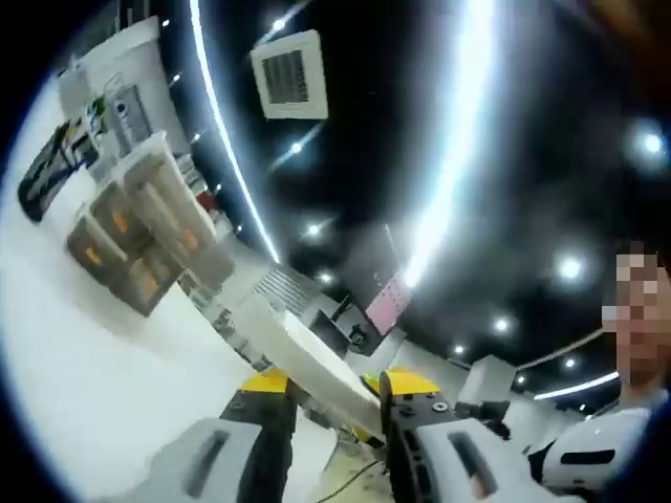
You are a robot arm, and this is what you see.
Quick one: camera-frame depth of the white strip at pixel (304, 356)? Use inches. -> 3.8
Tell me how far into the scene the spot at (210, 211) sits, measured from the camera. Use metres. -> 4.747
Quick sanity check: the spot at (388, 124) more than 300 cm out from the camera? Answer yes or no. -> no
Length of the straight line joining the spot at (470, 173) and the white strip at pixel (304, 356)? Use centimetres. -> 227.8
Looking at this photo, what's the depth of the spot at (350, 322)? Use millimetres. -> 5128
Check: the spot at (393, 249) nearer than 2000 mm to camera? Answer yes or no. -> yes
